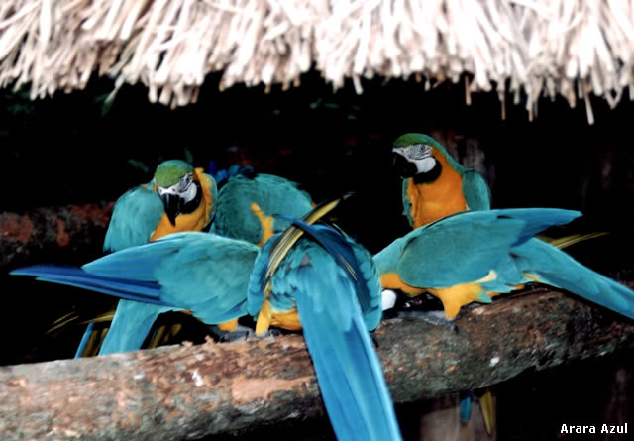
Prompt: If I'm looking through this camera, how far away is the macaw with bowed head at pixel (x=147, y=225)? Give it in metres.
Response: 2.232 metres.

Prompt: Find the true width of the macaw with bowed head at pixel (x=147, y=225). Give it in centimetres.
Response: 18.6 centimetres.

